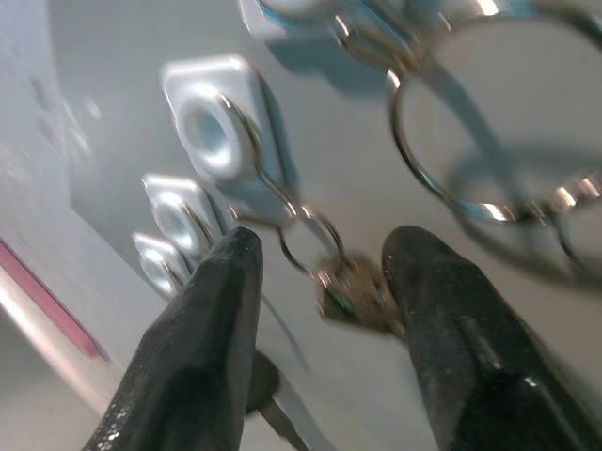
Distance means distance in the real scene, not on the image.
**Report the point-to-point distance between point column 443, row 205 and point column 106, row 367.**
616 mm

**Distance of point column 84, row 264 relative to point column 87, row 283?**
40 mm

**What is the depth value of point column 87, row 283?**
381 mm

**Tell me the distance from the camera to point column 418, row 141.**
87 mm

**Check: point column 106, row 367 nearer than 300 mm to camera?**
no

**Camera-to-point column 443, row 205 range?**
92 mm

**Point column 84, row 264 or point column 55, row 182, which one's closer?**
point column 55, row 182

